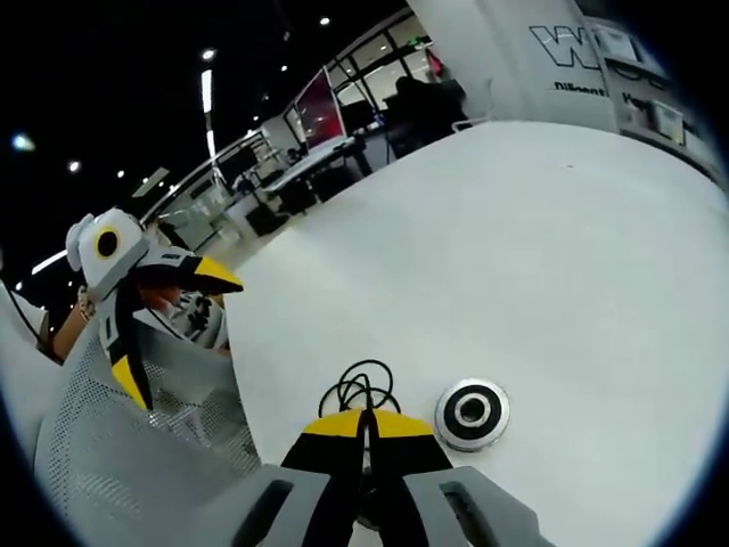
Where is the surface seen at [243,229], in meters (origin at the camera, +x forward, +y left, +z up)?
(2.965, 1.733, 0.843)

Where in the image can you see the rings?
[361, 389]

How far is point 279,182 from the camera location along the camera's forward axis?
54.5cm

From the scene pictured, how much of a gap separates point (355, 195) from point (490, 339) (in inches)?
17.26

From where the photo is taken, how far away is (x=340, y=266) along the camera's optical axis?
11.92 inches

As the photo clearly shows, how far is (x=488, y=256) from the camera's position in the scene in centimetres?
20.9

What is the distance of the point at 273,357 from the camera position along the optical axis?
229 mm

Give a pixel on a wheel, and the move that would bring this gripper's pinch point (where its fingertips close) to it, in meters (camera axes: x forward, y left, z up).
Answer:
(473, 413), offset (-0.019, -0.051, -0.003)

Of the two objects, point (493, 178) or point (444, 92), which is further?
point (444, 92)

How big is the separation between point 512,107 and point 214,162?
175.07 inches

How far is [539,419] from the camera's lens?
0.099 meters

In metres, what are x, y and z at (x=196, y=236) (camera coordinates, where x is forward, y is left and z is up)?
(3.572, 3.170, 0.996)

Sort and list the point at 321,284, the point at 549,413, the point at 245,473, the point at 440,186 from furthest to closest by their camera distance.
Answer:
the point at 440,186 > the point at 321,284 > the point at 245,473 > the point at 549,413

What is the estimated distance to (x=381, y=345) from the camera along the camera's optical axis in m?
0.189

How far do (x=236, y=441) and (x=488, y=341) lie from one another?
23.3 cm

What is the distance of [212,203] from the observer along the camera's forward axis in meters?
3.500

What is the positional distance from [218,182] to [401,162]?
427.5cm

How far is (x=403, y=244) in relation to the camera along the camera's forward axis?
0.281m

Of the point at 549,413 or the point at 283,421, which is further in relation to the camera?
the point at 283,421
